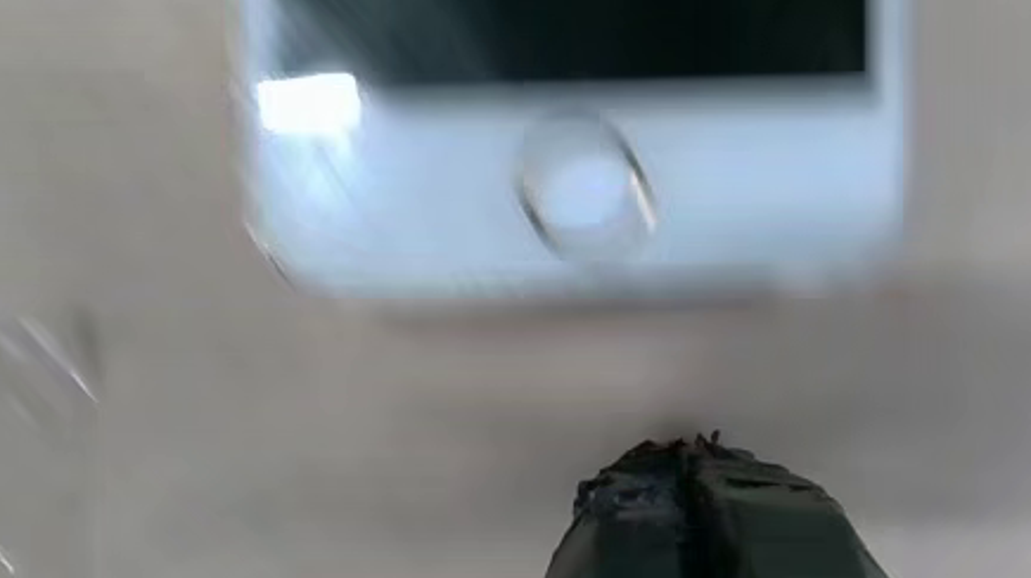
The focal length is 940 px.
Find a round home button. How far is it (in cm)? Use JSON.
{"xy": [584, 188], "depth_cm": 8.5}
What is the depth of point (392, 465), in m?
0.100
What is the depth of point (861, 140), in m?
0.091
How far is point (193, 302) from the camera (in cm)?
9.5
